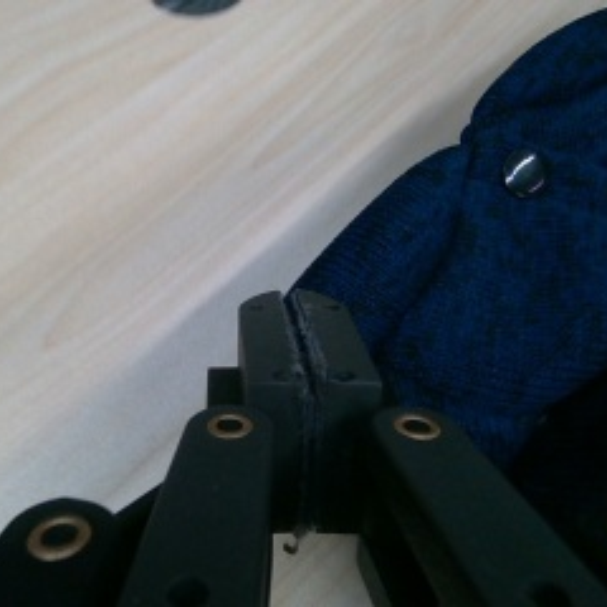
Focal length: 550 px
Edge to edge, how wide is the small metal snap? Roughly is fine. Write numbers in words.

ten millimetres

